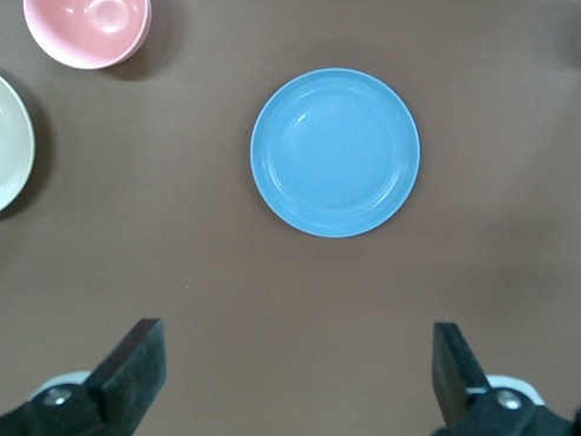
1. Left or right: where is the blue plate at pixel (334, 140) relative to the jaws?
It's right for the blue plate at pixel (334, 140).
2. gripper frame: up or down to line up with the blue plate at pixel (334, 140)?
Move up.
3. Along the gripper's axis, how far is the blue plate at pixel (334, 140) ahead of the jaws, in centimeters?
40.1 centimeters in the pointing direction.
